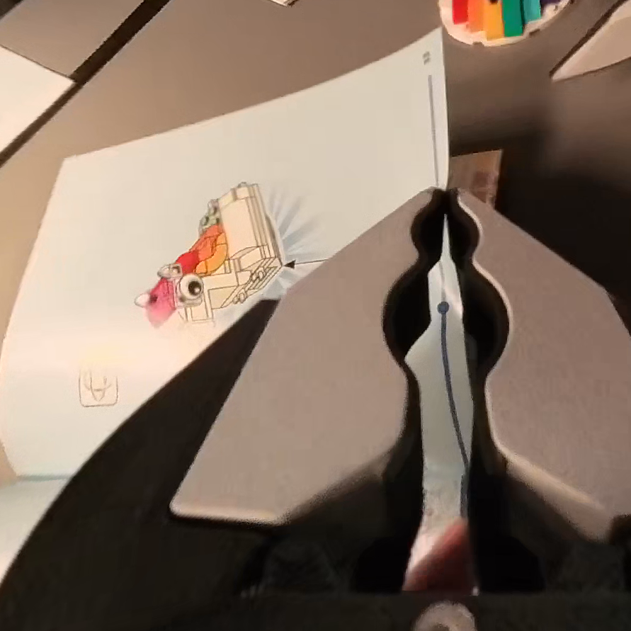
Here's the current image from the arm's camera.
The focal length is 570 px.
Query: How far is the open instruction booklet near 212,234 from me, looking through this camera?
A. 0.605 metres
B. 0.340 metres
C. 0.191 metres
D. 1.076 metres
Result: C. 0.191 metres
Query: What is the distance between the open instruction booklet near 212,234 and the spot at 329,216, measured point to point?
A. 0.043 metres
B. 0.021 metres
Result: A. 0.043 metres
Query: How far does the spot at 312,384 sit from the grey table near 249,42?
A. 0.136 metres
B. 0.284 metres
C. 0.593 metres
Result: B. 0.284 metres
Query: From where the camera sits, does the spot at 284,161 lie nearer than the grey table near 249,42?
A. No
B. Yes
Result: B. Yes
Query: hey which is further back, the spot at 143,78 or the spot at 97,192
A. the spot at 143,78
B. the spot at 97,192
Result: A. the spot at 143,78
Query: Next, the distance between the spot at 143,78 and the spot at 117,527.
A. 0.221 metres
B. 0.327 metres
Result: B. 0.327 metres
Query: Please determine whether the spot at 110,473 is closer to the camera than the spot at 329,216.
A. Yes
B. No
Result: A. Yes
